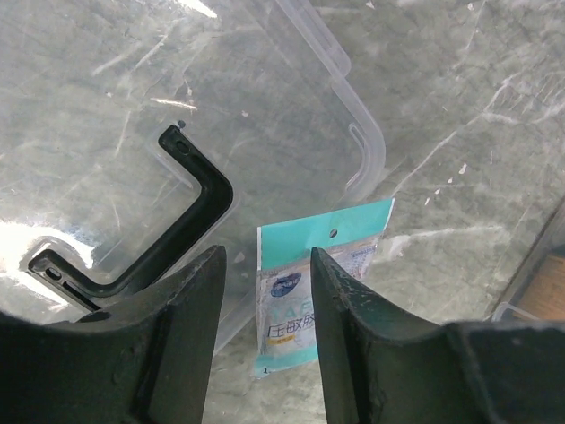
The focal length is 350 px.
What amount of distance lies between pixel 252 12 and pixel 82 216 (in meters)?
0.120

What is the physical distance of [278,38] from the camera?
0.165 meters

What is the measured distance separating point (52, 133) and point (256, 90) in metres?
0.090

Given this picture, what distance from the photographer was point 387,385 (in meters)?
0.057

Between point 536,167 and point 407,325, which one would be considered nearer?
point 407,325

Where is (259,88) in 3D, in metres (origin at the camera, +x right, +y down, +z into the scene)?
(-0.011, -0.059, 0.167)

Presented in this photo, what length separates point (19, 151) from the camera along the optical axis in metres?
0.143

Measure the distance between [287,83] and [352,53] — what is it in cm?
3.8

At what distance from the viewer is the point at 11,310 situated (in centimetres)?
15.4

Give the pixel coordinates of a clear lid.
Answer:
(291,104)

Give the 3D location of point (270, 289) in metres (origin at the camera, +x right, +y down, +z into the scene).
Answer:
(-0.005, 0.034, 0.153)

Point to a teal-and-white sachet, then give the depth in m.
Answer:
(282, 297), 0.158 m

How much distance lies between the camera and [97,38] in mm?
143

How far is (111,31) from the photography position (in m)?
0.144

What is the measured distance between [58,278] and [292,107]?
13.3 cm

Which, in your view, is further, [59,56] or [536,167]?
[536,167]

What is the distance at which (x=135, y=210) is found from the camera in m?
0.161

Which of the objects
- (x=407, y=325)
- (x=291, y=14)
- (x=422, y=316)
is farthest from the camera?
(x=422, y=316)

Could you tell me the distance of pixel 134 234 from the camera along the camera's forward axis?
0.163 m
